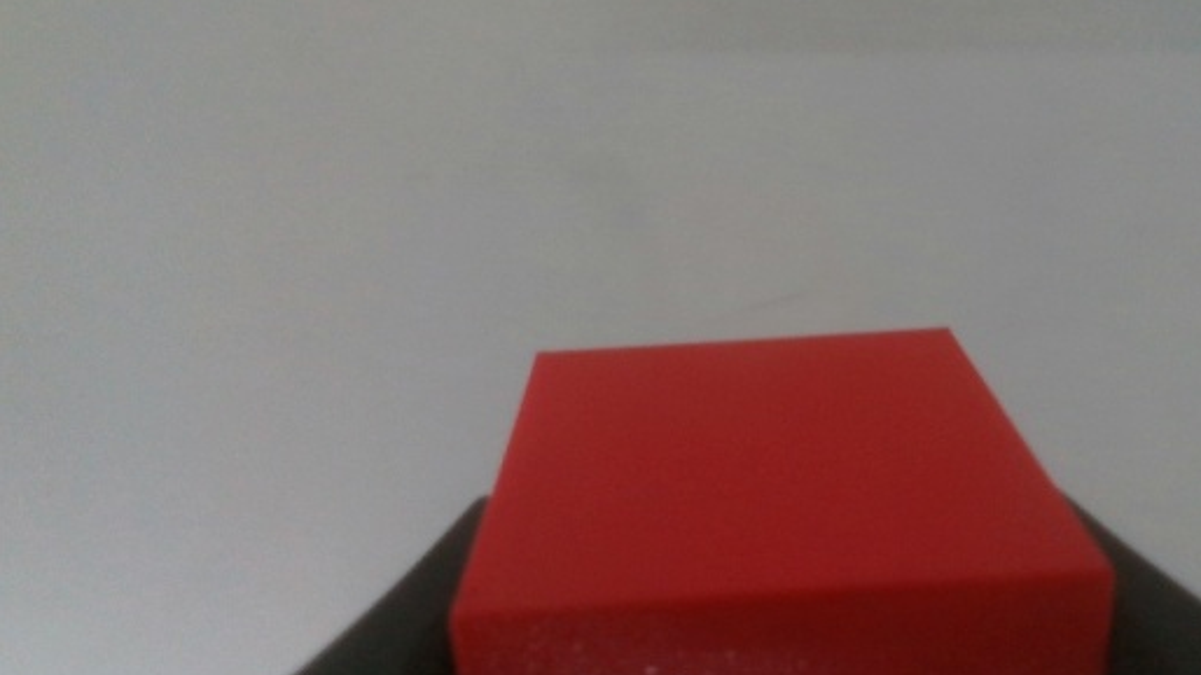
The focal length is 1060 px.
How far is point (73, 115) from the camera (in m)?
0.186
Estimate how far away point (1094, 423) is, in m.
0.214
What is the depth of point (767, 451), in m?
0.099
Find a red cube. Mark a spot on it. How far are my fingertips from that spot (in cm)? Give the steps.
Where the fingertips would meet: at (788, 560), depth ~ 11.9 cm
Red cube: at (781, 547), depth ~ 8.1 cm
Ahead = object depth - fingertip depth = 8.1 - 11.9 = -3.8 cm
Right of the fingertips ~ -0.2 cm
Down from the fingertips ~ -1.0 cm
Distance = sqrt(ahead**2 + right**2 + down**2) = sqrt((-3.8)**2 + (-0.2)**2 + (-1.0)**2) = 3.9 cm
